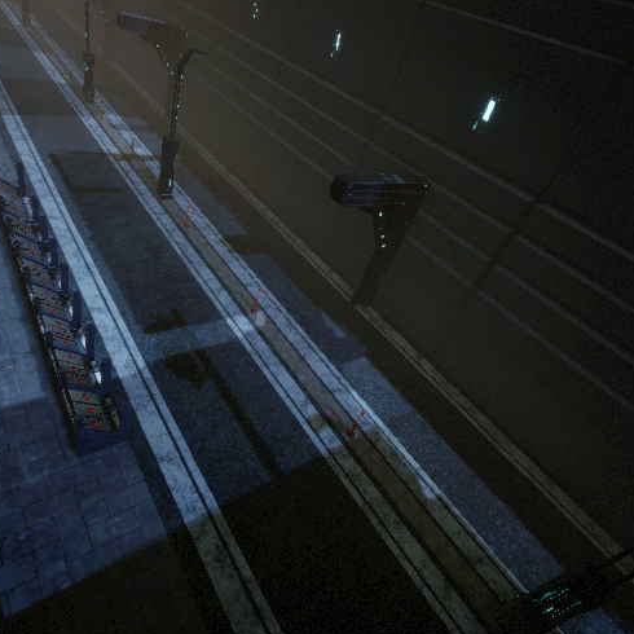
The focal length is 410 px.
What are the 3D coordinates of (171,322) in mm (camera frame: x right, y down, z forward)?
(-4224, 166, 11709)

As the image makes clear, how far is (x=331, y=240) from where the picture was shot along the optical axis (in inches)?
669

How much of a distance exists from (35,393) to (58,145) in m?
14.0

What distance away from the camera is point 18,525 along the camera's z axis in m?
6.87

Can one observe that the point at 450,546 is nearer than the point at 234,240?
Yes

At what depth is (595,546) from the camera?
10770 mm

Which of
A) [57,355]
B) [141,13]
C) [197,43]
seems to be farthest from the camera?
[141,13]

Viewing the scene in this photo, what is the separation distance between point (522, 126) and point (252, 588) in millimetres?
12203

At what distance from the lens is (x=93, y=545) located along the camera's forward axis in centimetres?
705

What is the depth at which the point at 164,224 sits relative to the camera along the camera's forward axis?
15.5 metres

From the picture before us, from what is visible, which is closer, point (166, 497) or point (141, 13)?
point (166, 497)

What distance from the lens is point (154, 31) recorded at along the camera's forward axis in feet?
68.6

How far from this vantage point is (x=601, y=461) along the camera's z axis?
11.1 m

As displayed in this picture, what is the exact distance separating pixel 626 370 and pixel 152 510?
10.9m

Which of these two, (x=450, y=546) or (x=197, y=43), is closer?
(x=450, y=546)

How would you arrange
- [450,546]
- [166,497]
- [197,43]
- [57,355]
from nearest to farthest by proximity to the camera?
[166,497] → [57,355] → [450,546] → [197,43]

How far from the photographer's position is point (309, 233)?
17840 millimetres

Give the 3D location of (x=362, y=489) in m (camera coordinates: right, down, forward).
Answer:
(1.03, 3.98, 9.73)

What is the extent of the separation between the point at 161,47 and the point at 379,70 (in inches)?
578

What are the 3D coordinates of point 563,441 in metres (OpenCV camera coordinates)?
(6.62, 3.37, 11.72)

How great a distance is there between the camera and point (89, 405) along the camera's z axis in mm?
8425

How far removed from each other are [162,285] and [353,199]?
648cm

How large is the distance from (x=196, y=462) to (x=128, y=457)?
1.38 m
